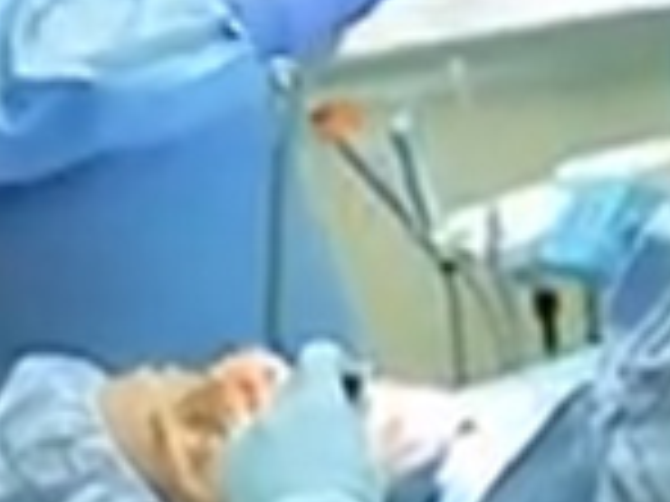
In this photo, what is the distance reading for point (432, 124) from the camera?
10.6 ft

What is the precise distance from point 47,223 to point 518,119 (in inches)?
35.7

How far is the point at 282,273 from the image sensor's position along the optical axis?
8.46ft

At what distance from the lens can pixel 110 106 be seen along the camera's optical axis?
233 centimetres

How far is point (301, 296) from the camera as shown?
260 centimetres

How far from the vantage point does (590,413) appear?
1.44 meters

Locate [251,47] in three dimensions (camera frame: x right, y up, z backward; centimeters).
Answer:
(-5, 13, -239)

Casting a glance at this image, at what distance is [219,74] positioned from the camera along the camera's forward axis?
238 centimetres

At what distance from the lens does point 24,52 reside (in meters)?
2.30

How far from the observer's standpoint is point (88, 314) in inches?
96.3

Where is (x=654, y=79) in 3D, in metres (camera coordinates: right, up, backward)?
(0.27, 0.15, -3.29)

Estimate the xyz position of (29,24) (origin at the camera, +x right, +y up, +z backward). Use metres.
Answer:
(-0.18, 0.13, -2.32)

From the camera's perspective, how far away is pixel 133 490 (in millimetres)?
1678
